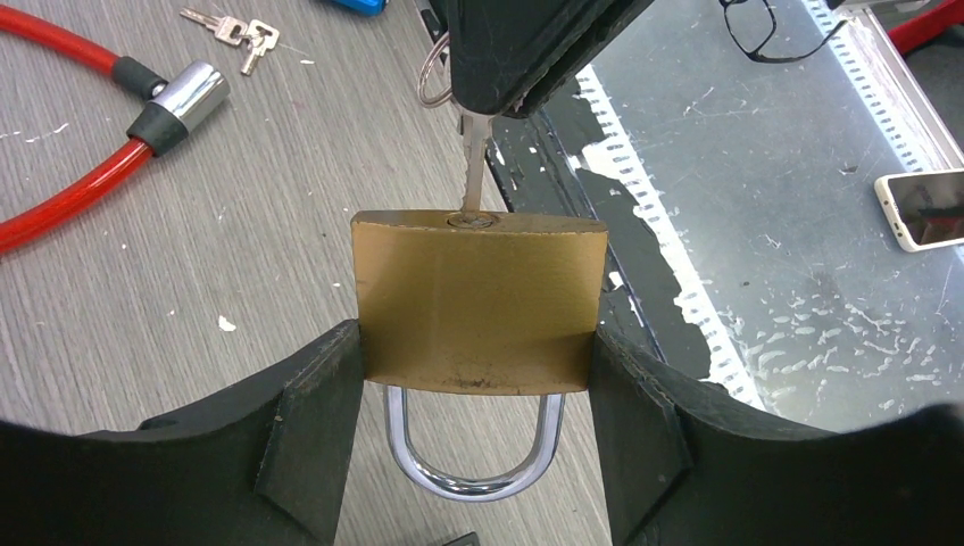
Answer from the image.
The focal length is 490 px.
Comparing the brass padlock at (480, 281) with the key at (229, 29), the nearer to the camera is the brass padlock.
